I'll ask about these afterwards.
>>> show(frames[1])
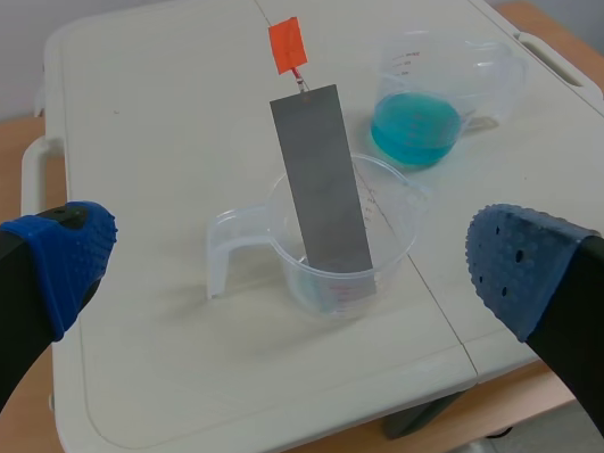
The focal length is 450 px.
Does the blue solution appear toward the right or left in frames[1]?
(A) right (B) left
(A)
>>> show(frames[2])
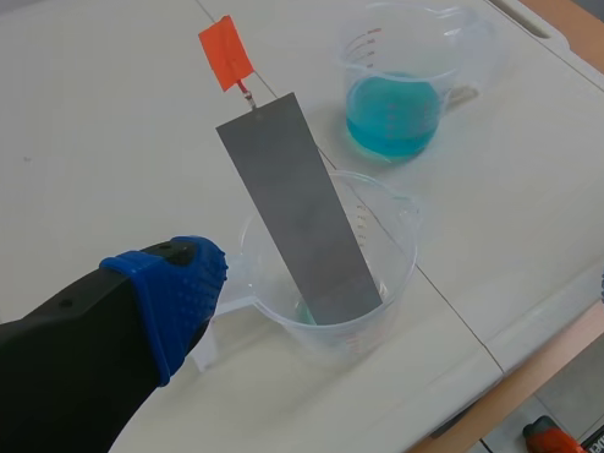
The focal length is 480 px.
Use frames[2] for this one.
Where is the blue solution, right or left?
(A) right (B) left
(A)
